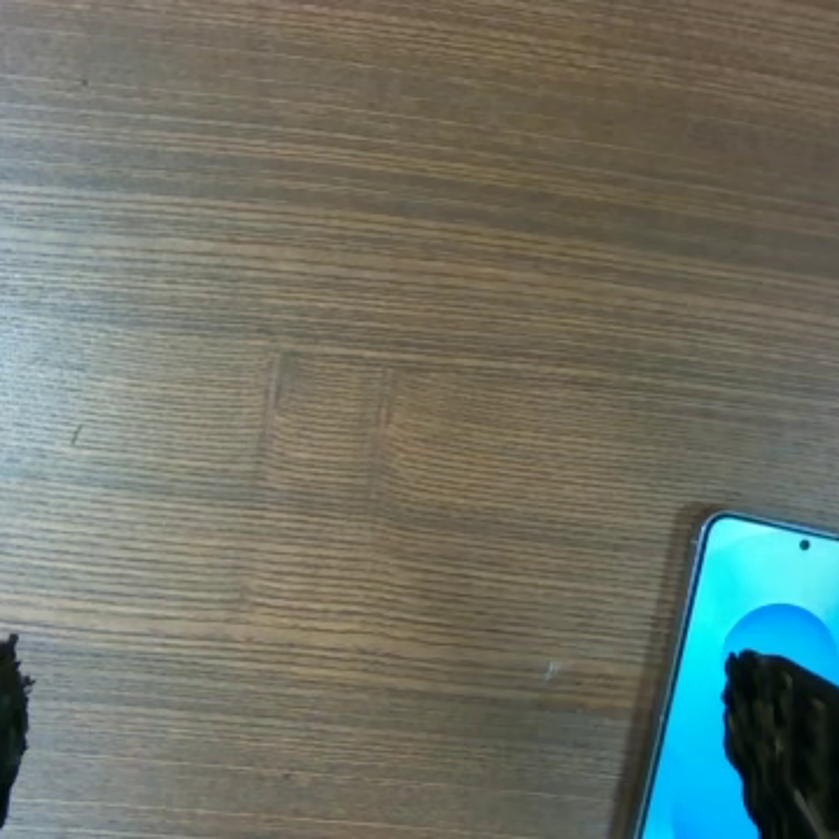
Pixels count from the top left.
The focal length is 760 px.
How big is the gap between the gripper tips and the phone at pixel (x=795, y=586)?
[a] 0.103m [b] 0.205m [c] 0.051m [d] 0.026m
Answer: b
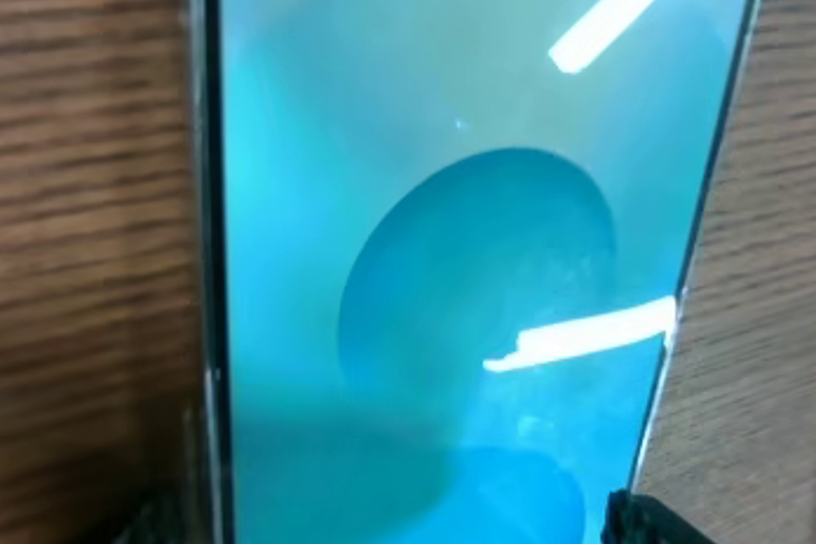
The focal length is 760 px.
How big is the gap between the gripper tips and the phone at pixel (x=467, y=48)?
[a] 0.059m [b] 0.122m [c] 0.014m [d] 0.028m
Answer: a
